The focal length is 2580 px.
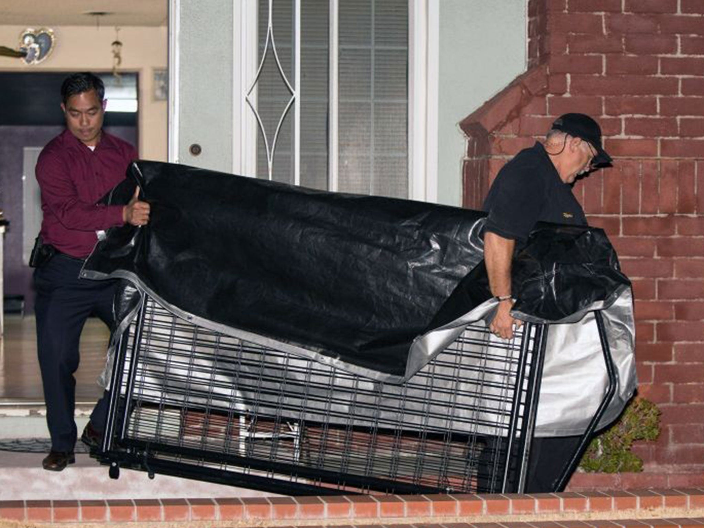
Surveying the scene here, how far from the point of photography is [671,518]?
995cm

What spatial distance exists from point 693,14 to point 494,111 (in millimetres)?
1295

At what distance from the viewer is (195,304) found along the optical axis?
36.2ft

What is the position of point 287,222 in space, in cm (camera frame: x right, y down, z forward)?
(-28, -18, 1111)

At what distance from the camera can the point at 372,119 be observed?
14919 mm

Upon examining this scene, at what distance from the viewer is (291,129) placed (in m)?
14.7

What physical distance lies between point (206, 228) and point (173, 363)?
65 centimetres

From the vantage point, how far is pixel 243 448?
10.9 metres

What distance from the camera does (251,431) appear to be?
10.8m

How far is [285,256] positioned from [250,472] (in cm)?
169

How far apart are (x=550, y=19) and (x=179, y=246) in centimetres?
372

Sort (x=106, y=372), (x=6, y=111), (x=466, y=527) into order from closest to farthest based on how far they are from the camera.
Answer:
(x=466, y=527) < (x=106, y=372) < (x=6, y=111)

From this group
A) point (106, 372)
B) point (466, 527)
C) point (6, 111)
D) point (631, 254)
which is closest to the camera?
point (466, 527)

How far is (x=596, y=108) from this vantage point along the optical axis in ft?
46.7

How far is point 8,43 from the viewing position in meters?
30.0

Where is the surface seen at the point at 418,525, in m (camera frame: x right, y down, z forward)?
(0.25, 0.97, 9.57)

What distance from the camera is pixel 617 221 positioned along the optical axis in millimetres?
14262

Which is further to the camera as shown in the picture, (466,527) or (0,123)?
(0,123)

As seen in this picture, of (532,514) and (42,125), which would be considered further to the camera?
(42,125)

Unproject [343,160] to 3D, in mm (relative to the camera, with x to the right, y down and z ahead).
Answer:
(-47, -596, 14866)

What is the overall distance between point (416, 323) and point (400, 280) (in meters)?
0.21

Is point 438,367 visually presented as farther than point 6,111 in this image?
No

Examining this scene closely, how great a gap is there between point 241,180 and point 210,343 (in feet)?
2.37
